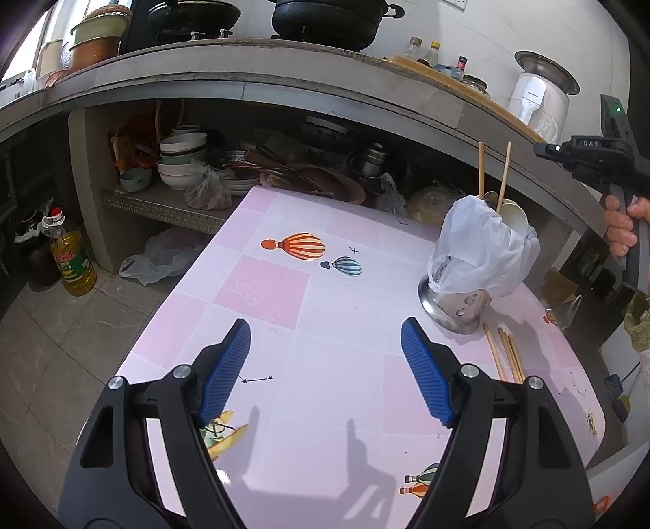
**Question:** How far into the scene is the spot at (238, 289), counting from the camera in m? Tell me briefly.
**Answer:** 0.283 m.

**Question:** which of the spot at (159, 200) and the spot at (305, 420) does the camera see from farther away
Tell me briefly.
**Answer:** The spot at (159, 200) is more distant.

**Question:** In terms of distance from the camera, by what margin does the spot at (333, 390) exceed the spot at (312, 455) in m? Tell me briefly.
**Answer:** It's 0.056 m farther away.

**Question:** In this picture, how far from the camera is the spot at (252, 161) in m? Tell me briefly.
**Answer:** I'd say 0.594 m.

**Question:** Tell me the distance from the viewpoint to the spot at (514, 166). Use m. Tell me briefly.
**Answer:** 0.343 m, roughly.

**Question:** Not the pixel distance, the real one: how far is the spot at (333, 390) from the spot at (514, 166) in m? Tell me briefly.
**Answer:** Somewhere around 0.471 m.

